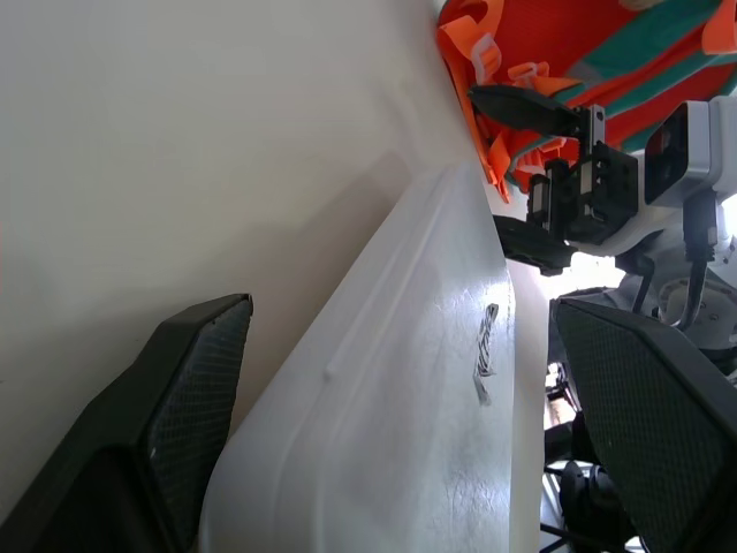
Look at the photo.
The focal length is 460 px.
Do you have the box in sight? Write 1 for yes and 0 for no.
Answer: 1
